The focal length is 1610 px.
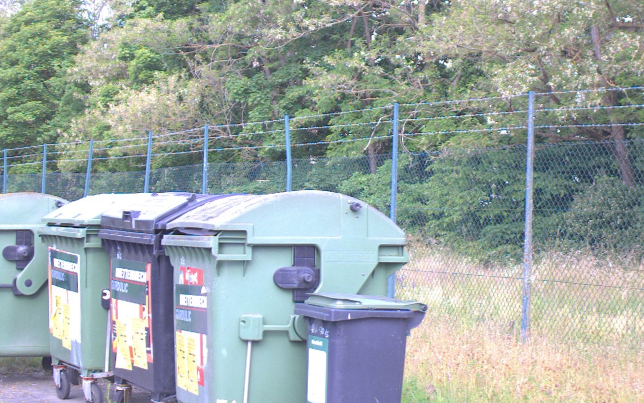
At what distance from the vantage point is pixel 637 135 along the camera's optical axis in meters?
37.3

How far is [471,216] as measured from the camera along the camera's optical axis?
129 feet

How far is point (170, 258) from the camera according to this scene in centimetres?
912

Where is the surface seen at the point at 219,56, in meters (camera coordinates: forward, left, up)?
(54.57, 3.49, 4.89)

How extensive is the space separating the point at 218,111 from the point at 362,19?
34.3 feet

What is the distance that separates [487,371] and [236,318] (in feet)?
14.0

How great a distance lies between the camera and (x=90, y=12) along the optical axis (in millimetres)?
74495

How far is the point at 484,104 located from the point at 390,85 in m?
9.07

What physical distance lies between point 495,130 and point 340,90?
1072 cm

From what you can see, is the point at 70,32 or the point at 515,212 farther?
the point at 70,32

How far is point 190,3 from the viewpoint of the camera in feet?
204

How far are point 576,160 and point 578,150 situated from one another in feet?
1.98

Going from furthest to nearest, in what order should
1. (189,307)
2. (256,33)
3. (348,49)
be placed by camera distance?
1. (256,33)
2. (348,49)
3. (189,307)

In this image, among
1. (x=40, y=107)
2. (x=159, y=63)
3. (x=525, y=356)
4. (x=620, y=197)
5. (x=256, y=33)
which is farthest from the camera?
(x=40, y=107)

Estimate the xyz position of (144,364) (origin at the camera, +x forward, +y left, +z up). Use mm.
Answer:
(9659, 1067, -971)

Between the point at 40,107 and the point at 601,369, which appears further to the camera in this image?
the point at 40,107

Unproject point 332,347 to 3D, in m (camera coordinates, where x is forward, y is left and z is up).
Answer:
(7.76, -0.05, -0.70)

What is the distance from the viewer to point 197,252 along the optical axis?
846 cm

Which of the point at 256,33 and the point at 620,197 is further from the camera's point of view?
the point at 256,33

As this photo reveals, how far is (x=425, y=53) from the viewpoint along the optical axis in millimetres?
44962

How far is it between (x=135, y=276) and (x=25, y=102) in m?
63.0

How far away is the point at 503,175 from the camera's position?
130ft

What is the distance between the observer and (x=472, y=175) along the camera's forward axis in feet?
132
